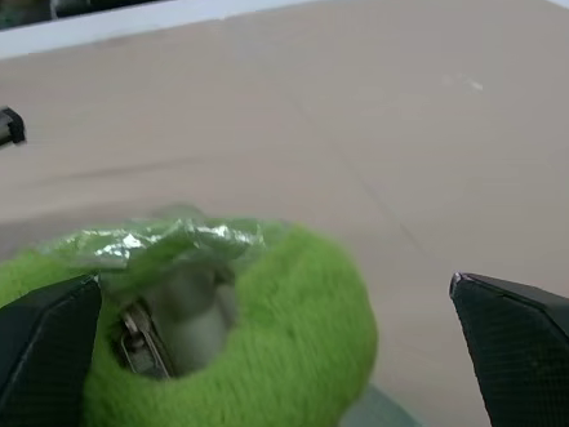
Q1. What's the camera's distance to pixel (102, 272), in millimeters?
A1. 98 mm

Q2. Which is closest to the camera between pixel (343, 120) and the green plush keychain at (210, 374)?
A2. the green plush keychain at (210, 374)

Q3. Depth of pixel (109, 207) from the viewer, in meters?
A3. 0.368 m

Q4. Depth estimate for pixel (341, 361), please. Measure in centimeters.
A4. 9.7 cm

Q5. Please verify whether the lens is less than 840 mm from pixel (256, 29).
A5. yes

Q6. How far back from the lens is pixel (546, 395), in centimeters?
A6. 7.6 cm

